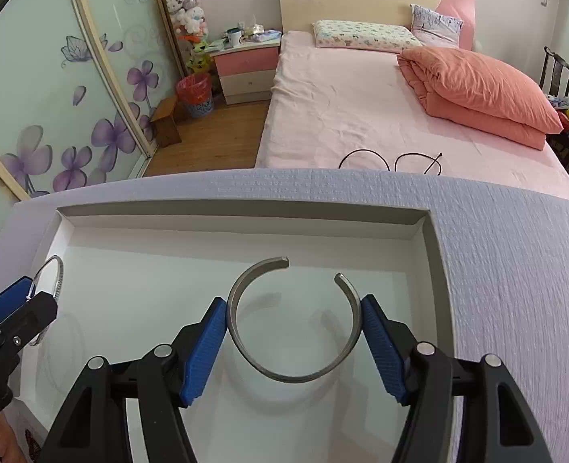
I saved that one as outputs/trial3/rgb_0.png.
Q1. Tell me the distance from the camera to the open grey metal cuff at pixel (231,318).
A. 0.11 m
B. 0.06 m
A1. A

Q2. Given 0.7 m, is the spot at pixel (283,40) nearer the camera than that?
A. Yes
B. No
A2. B

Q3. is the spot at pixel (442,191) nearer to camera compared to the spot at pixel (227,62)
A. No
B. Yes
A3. B

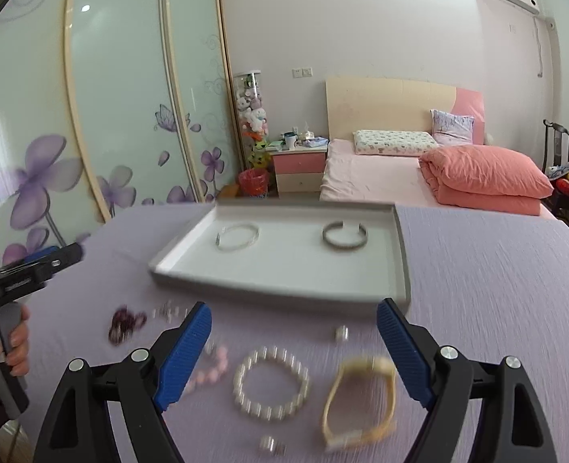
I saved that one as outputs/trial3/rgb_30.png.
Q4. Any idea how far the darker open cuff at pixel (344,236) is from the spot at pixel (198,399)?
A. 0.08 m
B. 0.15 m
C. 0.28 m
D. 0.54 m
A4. C

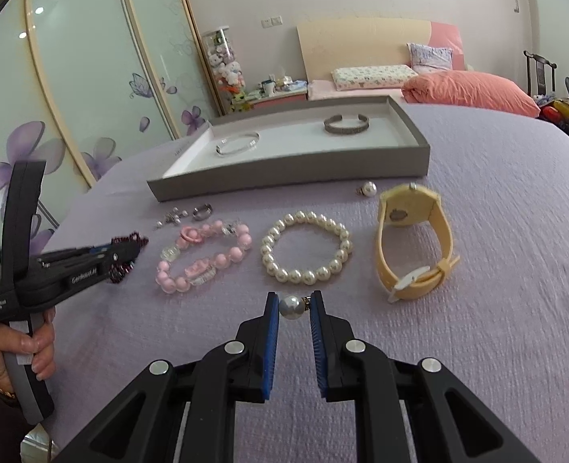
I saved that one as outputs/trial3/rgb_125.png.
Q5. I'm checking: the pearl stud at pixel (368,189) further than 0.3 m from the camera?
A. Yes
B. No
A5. B

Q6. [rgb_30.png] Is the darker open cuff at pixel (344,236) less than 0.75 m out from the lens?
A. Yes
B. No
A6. A

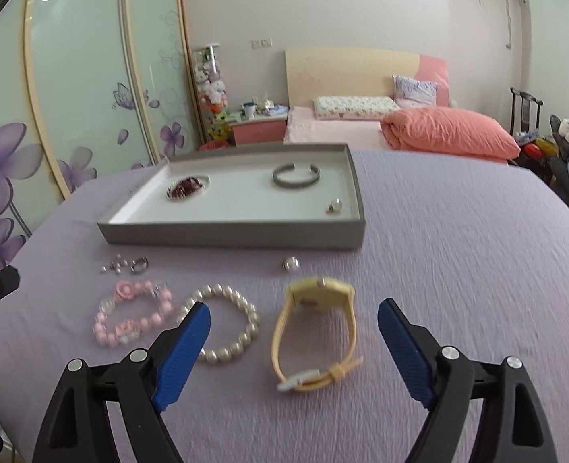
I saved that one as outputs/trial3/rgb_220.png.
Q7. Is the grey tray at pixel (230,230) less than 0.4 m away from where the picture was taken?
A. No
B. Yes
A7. B

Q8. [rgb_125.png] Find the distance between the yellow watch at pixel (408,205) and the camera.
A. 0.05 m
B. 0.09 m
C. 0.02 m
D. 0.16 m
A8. D

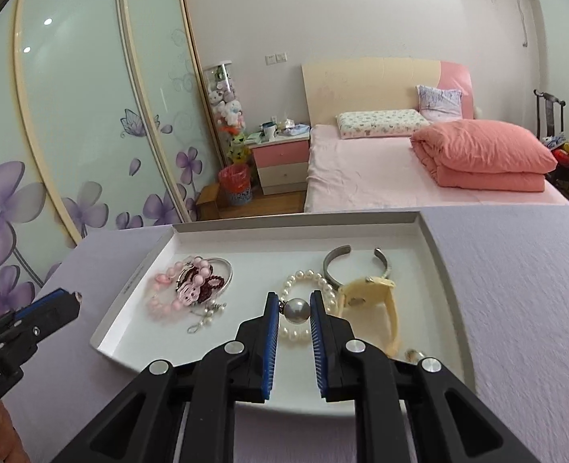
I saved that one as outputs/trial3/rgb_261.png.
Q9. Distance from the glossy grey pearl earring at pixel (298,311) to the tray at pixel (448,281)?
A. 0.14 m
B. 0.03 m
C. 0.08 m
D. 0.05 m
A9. A

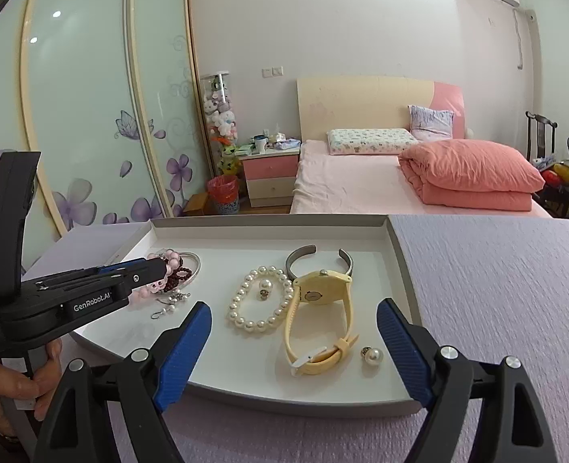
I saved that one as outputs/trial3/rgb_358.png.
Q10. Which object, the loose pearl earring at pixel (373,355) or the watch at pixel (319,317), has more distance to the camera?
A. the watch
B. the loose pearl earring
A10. A

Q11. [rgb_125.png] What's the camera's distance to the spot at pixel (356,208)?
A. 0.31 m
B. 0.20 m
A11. B

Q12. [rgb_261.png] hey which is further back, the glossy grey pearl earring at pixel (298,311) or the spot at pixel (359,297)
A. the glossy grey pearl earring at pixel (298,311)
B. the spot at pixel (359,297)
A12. B

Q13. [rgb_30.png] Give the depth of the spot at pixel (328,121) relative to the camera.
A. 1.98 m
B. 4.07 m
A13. A

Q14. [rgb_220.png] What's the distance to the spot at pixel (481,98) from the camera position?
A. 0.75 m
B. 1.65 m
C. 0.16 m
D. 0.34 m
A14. B

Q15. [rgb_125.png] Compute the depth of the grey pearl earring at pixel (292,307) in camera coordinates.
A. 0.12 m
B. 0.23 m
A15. A

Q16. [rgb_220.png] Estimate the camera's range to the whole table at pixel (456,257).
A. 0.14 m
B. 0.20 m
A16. B

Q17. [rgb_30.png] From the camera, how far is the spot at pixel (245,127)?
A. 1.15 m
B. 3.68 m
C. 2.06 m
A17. C

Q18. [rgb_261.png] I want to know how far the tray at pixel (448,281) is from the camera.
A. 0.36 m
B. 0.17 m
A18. B

